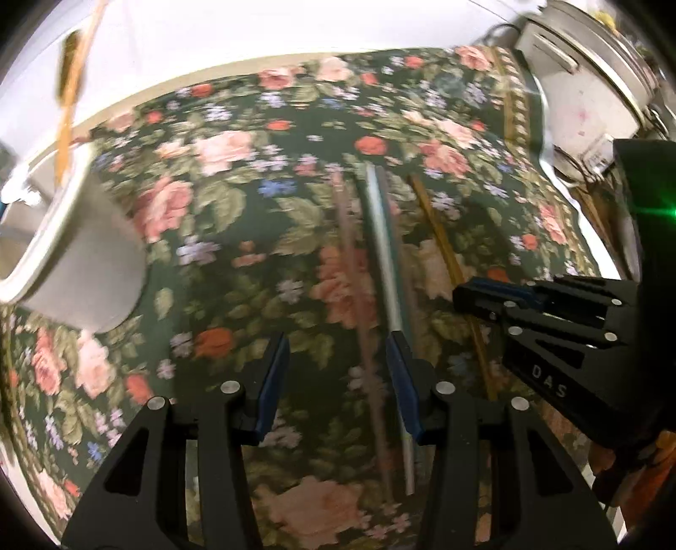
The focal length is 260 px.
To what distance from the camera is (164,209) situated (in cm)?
16.0

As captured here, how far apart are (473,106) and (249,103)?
27.4 centimetres

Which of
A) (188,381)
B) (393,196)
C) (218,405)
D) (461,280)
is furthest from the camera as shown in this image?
(393,196)

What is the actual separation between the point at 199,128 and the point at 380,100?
20.4cm

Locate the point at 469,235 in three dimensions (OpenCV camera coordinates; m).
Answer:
(0.104, -0.030, 0.187)

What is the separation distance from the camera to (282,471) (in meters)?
0.110

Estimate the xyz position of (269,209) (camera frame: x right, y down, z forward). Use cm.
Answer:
(-4.8, -4.4, 17.3)

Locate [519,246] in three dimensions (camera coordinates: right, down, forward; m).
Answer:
(0.158, -0.023, 0.187)

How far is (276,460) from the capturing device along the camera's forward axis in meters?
0.113

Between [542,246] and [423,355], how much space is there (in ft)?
0.570

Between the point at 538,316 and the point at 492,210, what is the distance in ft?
0.444

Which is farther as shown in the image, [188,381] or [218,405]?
[188,381]

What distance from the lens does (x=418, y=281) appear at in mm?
169

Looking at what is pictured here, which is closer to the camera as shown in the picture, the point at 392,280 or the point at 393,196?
the point at 392,280

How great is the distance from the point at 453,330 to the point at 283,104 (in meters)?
0.260

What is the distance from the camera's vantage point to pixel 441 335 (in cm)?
15.6

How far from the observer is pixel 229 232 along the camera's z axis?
16.1cm

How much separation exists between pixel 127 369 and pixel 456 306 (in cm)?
22.0

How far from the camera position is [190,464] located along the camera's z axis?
0.100m

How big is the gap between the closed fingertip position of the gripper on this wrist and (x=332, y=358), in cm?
1.7

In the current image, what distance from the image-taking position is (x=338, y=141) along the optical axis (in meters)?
0.211

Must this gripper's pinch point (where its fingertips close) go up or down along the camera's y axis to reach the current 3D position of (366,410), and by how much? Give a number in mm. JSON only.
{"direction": "down", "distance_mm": 43}

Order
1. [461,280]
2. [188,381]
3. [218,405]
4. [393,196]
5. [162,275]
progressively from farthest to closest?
[393,196]
[461,280]
[162,275]
[188,381]
[218,405]

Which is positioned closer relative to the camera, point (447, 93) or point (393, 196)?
point (393, 196)

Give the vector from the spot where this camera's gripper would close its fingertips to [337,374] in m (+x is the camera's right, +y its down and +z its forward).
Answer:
(-0.001, 0.022, 0.008)

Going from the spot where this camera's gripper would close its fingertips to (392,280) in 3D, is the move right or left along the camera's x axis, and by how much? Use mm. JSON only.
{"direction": "right", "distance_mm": 34}

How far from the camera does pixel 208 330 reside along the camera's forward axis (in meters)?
0.135
